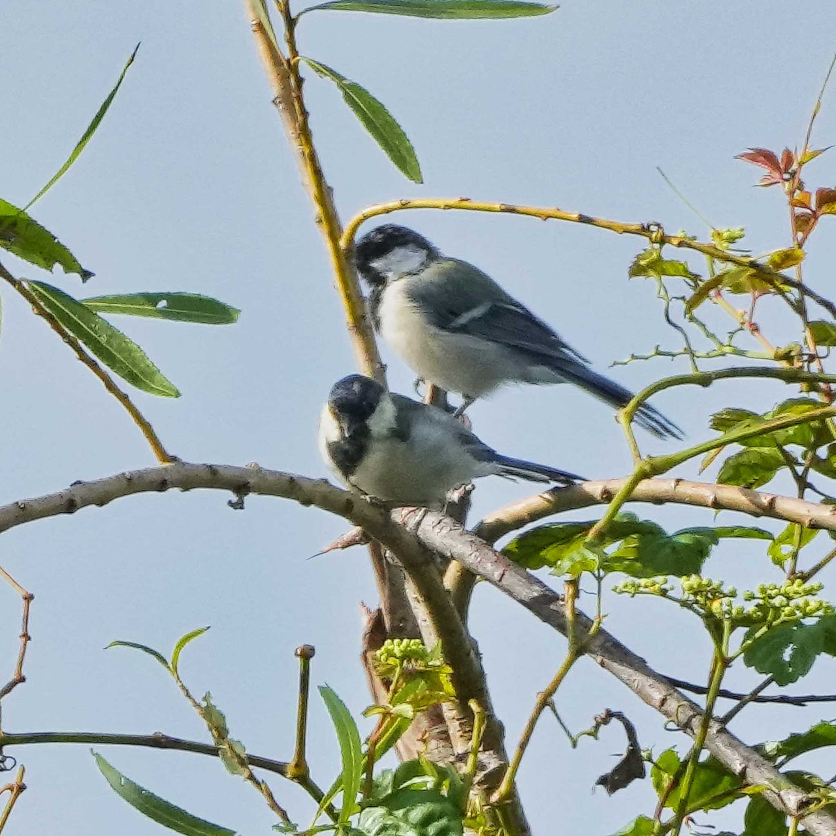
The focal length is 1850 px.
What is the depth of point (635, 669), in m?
0.372
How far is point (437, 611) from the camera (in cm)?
40.6
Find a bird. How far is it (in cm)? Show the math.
Position in the image: (472, 326)
Endpoints: (354, 258), (680, 436)
Apparent span = √((680 − 354)² + (436 − 258)²) = 371 px
Physical span ≈ 13.3 cm
Distance from the camera = focal length × physical span ÷ apparent span = 1850 × 13.3 ÷ 371 = 66.3 cm
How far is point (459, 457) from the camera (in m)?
0.555
